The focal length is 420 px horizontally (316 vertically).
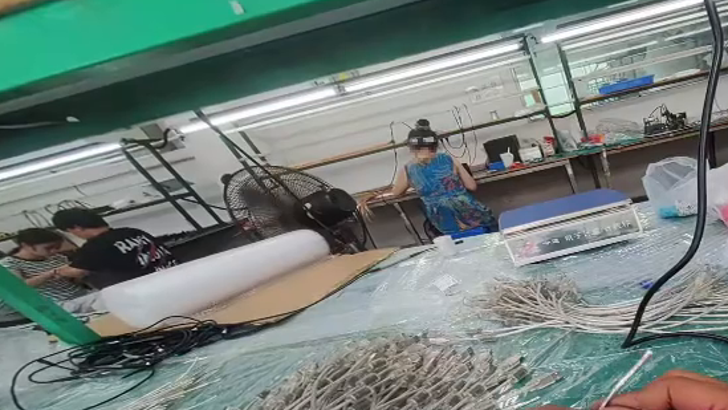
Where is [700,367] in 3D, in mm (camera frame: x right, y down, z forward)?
(306, 190, 299)

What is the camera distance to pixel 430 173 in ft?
9.048

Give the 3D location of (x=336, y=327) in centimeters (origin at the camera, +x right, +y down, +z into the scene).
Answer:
(-6.7, 29.7, 86.4)

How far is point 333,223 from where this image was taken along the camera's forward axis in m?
1.802

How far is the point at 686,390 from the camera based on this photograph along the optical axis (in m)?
0.126

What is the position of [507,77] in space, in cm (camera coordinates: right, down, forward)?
(115.7, -140.2, 391.2)

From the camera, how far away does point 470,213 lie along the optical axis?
109.77 inches

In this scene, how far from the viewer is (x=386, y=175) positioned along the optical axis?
10.912ft

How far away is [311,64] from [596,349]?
70.4 centimetres

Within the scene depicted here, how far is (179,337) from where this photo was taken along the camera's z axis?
110.0 cm

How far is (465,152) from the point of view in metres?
3.331

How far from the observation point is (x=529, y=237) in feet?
2.719

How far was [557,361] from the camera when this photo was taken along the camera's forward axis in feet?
1.383
